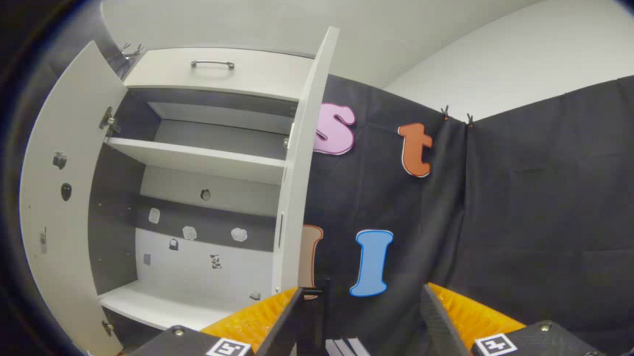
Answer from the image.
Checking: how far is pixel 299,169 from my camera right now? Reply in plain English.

The photo places pixel 299,169 at a depth of 219 mm.

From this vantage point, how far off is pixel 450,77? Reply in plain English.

Pixel 450,77 is at a depth of 1370 mm.

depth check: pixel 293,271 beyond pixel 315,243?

nope

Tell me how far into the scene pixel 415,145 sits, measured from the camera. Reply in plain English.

Looking through the camera, pixel 415,145 is about 962 mm away.

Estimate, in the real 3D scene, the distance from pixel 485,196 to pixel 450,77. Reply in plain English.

Going straight from pixel 485,196 to pixel 450,77 covers 1112 mm.

